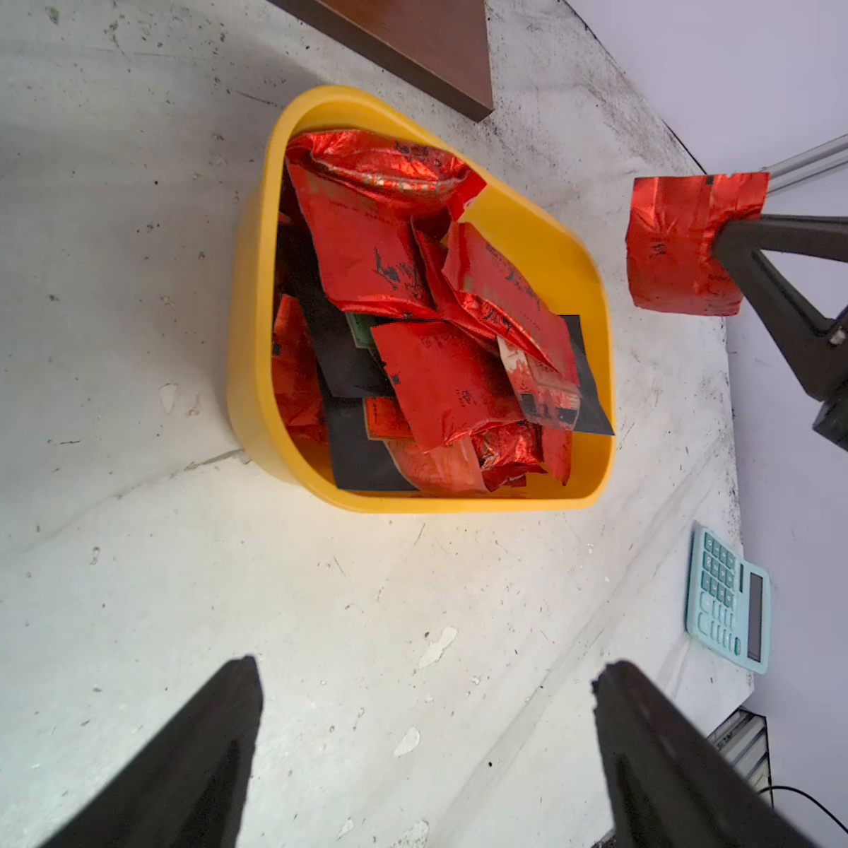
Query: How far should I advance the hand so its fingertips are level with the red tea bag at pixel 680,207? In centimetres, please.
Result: The red tea bag at pixel 680,207 is 18.3 cm ahead.
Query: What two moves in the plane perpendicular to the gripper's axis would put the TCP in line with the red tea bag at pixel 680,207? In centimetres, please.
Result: The sideways and vertical offset from the gripper's axis to the red tea bag at pixel 680,207 is 11.7 cm to the right and 6.9 cm up.
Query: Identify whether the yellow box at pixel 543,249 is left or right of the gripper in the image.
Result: Pretty sure it's right.
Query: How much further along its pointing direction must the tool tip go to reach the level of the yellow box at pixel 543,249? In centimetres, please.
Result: That'd be 26.3 cm.
